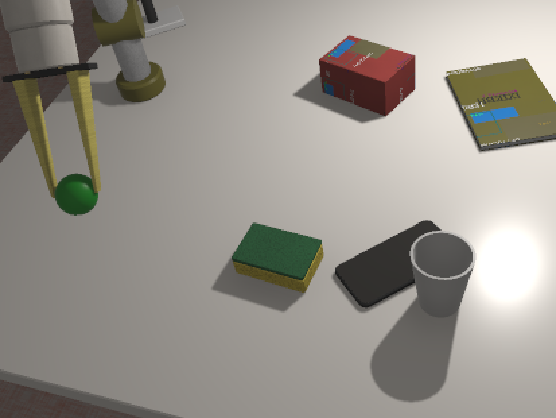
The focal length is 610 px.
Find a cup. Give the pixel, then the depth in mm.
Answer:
(442,262), 688 mm

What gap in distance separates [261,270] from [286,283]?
0.034 meters

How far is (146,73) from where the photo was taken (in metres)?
1.051

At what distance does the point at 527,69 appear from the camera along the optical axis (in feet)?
3.114

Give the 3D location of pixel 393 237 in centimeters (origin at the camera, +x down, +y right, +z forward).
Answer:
(3.6, 14.4, 76.2)

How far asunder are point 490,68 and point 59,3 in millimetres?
676

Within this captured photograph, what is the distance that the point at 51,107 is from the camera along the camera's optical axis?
3.609 feet

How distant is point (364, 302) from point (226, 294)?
16.9 cm

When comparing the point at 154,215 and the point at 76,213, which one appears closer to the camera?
the point at 76,213

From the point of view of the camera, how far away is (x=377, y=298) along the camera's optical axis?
2.312 ft

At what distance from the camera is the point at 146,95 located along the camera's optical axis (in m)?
1.054

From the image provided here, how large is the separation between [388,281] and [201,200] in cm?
30.1

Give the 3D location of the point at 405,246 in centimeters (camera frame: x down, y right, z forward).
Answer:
(4.5, 15.7, 75.0)

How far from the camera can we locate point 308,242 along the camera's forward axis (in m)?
0.748

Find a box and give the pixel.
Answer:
(368, 74)

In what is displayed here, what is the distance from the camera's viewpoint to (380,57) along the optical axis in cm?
93.6

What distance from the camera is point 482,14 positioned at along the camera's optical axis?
1.091 meters

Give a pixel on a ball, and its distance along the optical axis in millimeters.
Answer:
(76,194), 592 millimeters

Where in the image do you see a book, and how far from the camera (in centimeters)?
[506,105], 89.8 centimeters
